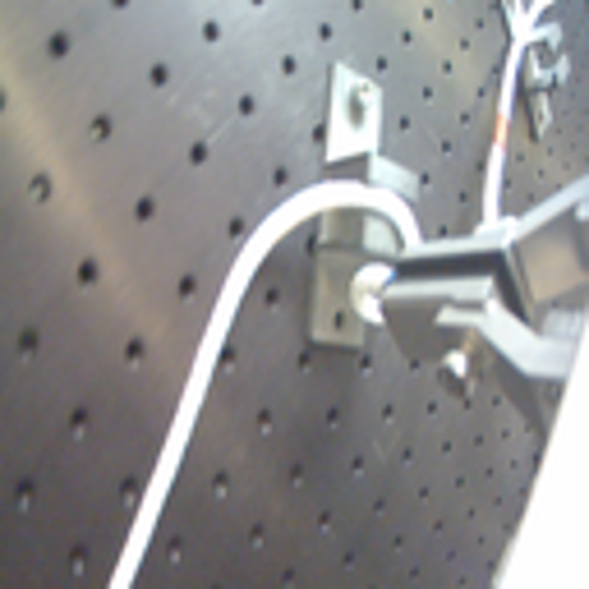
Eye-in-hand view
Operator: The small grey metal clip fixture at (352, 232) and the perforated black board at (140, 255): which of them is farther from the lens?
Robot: the small grey metal clip fixture
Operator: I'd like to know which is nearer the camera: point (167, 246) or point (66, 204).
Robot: point (66, 204)
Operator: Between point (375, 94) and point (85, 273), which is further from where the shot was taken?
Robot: point (375, 94)
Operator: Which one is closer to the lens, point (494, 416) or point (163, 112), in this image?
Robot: point (163, 112)
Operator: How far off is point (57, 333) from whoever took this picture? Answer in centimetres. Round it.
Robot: 13 cm
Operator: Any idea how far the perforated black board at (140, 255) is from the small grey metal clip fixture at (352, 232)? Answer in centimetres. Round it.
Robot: 8 cm
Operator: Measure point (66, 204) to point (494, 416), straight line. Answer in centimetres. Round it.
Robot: 26 cm
